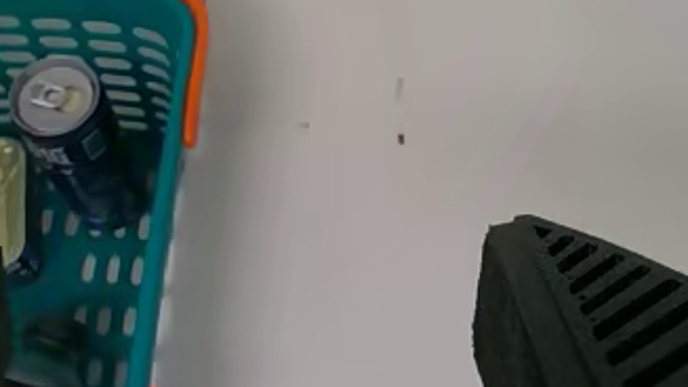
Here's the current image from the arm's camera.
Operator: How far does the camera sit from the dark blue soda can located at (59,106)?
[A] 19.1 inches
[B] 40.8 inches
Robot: [A] 19.1 inches
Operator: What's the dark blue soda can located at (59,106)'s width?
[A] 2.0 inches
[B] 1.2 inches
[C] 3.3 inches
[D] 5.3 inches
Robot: [A] 2.0 inches
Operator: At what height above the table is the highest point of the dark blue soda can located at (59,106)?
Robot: 0.7 inches
